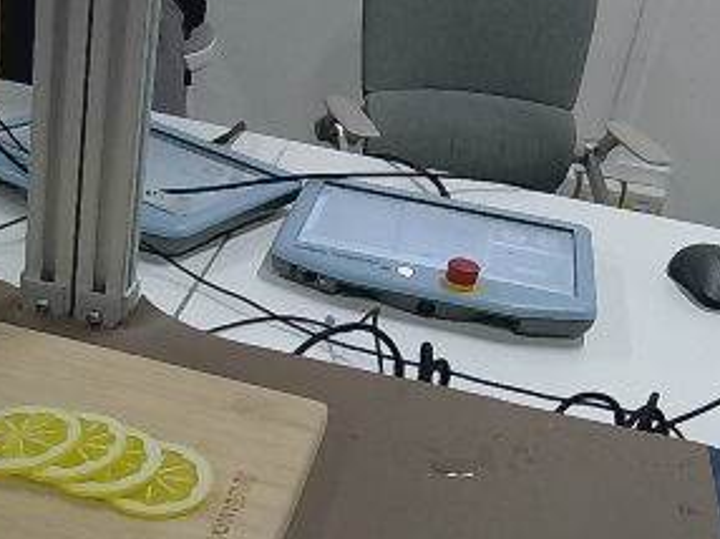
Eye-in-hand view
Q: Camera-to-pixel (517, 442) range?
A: 683 millimeters.
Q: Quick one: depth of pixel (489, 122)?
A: 2109 millimeters.
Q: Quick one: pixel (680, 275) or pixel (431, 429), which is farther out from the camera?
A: Pixel (680, 275).
